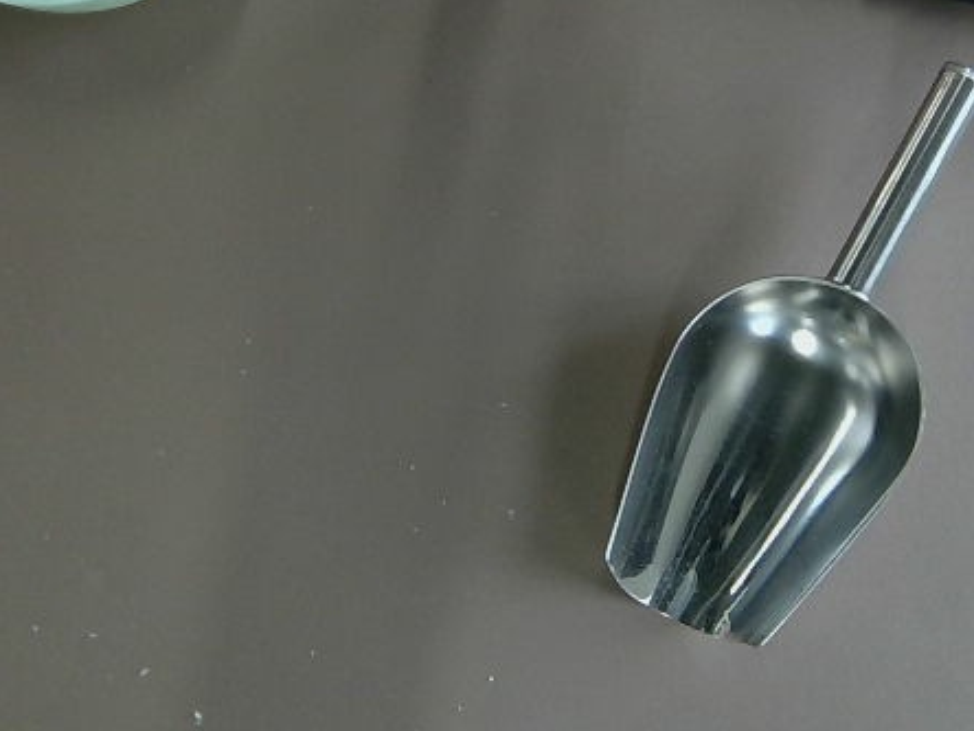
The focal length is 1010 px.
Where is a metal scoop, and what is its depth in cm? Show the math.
Pixel: (779, 433)
Edges: (682, 620), (959, 66)
Size in the image = sqrt((959 - 682)**2 + (620 - 66)**2) = 619 px
Real size ~ 23.6 cm
Depth = focal length * real size / size in the image = 1010 * 23.6 / 619 = 38.5 cm
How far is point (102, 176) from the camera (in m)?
0.413
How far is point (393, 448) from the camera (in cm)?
40.6
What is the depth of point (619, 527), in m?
0.385
